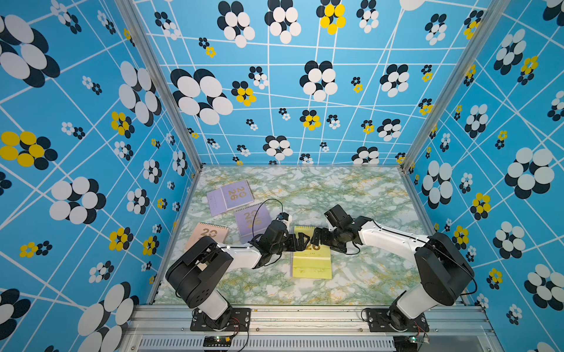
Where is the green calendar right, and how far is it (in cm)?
(315, 261), 87.1 cm
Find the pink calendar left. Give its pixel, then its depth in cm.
(218, 233), 95.8 cm
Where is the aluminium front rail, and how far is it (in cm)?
(273, 328), 74.5 cm
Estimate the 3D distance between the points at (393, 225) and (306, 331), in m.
0.581
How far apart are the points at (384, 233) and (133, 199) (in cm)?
82.8
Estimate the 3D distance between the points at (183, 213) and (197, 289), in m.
0.740
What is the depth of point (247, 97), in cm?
96.2
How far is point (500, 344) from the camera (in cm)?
70.8
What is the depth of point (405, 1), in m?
0.714
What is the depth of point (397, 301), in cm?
64.6
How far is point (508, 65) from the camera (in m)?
0.680
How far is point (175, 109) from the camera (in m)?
0.975
